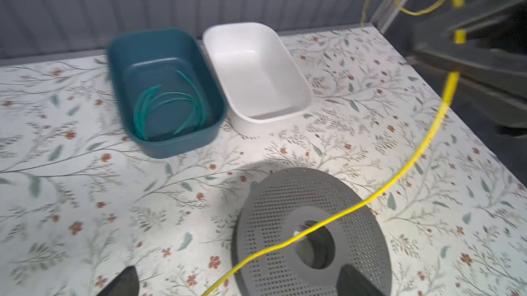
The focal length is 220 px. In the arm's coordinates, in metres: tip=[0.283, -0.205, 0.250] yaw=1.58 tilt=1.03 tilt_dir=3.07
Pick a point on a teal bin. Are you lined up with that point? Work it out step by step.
Teal bin: pixel (185, 146)
Spot straight below the gripper: (212, 294)
Gap right in the picture ≈ -0.054 m
Gap up in the picture ≈ 0.189 m
Picture right, in the arm's axes = (cos(yaw), sin(yaw)) = (cos(1.58), sin(1.58)) = (-0.009, 1.000)
Picture up, in the arm's axes = (-sin(yaw), cos(yaw)) = (-1.000, -0.009)
Move = gap right · picture right + gap up · picture up = -0.054 · (-0.009, 1.000) + 0.189 · (-1.000, -0.009) = (-0.189, -0.056) m
New position = tip + move = (0.283, -0.205) + (-0.189, -0.056) = (0.094, -0.261) m
Length of the move = √((-0.189)² + (-0.056)²) = 0.197 m
Lined up (within 0.02 m)? 0.197 ≥ 0.02, so no
